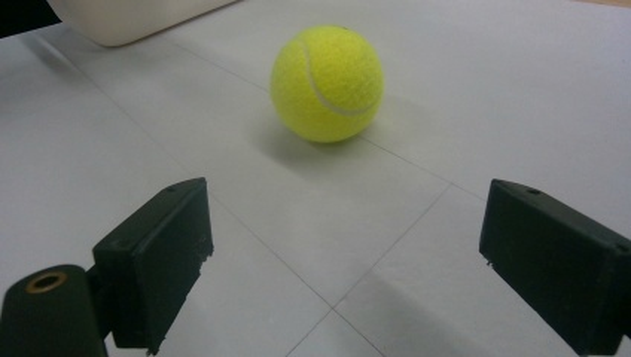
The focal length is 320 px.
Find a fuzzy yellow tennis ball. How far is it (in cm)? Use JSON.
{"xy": [328, 78], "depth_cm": 16.2}
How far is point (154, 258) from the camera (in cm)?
6.5
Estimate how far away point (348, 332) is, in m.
0.125
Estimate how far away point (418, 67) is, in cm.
26.4
